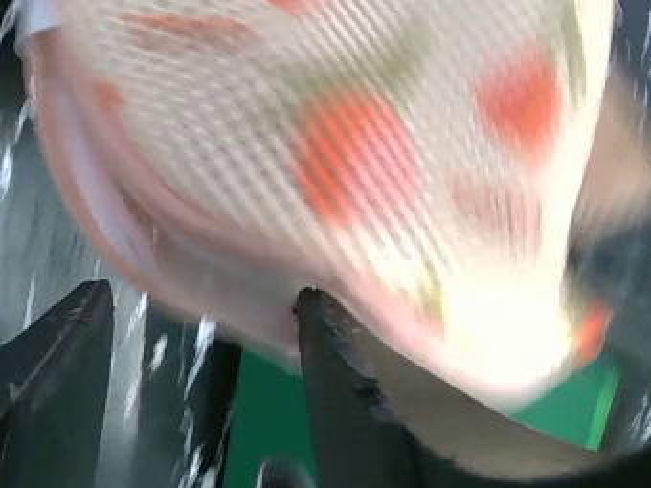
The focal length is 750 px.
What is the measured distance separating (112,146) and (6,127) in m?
0.106

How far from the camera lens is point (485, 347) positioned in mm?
138

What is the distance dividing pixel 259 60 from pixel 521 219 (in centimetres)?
5.4

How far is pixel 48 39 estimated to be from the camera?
13.6 centimetres

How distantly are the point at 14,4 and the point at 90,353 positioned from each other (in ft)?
0.454

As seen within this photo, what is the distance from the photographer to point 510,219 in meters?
0.137

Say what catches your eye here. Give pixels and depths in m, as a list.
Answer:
- bag (349,10): 0.134 m

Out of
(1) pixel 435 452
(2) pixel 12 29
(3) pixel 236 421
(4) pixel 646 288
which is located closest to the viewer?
(1) pixel 435 452

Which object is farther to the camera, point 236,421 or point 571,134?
point 236,421

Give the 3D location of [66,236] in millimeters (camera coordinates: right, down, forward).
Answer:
(-87, -2, 243)

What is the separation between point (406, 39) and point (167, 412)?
0.661ft

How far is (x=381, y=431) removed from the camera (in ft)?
0.280

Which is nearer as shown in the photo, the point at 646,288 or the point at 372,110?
the point at 372,110

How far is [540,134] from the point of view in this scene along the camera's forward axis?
5.44 inches

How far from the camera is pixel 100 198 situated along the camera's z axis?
0.460 ft

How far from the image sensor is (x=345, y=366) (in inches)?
4.25

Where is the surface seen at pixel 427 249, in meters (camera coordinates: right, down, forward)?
(0.017, 0.001, 0.130)

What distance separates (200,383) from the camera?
0.297m
